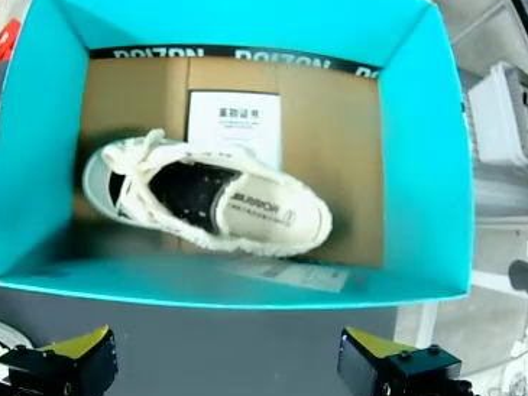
Compared to 6.2 centimetres, is the shoe near (x=223, y=201) wider? True or false?
True

distance from camera to the box near (x=91, y=18)? Use cm.
25.2

What's the distance from my viewpoint to the white paper slip near (x=223, y=119)? Use cm.
34.4

